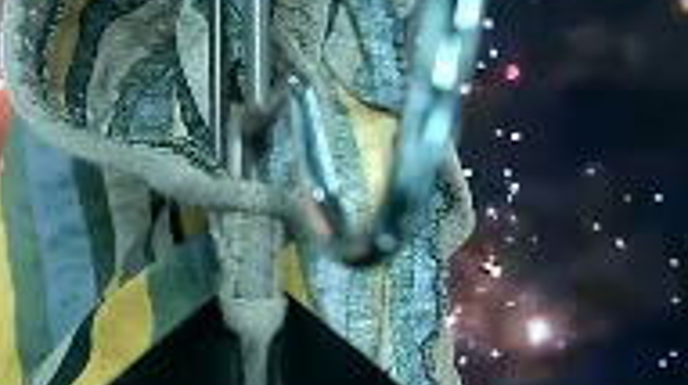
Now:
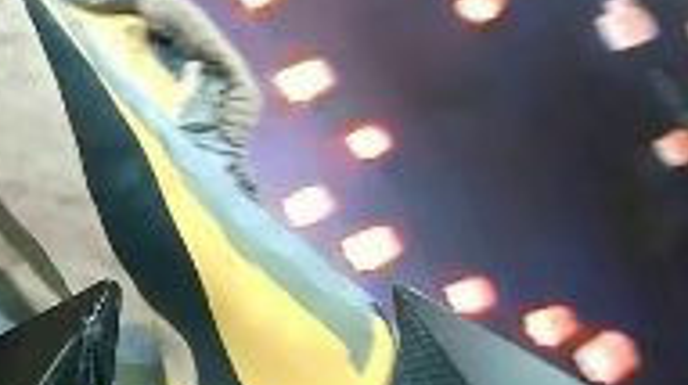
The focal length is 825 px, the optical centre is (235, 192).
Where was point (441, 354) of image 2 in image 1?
on the gripper
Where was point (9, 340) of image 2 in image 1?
on the gripper
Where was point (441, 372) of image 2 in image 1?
on the gripper
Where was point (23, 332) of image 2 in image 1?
on the gripper
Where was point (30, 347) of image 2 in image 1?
on the gripper
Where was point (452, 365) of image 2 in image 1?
on the gripper
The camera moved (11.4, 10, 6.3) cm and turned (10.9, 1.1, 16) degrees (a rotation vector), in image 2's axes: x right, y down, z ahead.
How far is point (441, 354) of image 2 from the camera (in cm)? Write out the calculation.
Match in image 1: it moves with the camera, so can't triangulate
Depth ≈ 16.7 cm
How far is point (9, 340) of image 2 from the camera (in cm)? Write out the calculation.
Match in image 1: it moves with the camera, so can't triangulate
Depth ≈ 16.2 cm
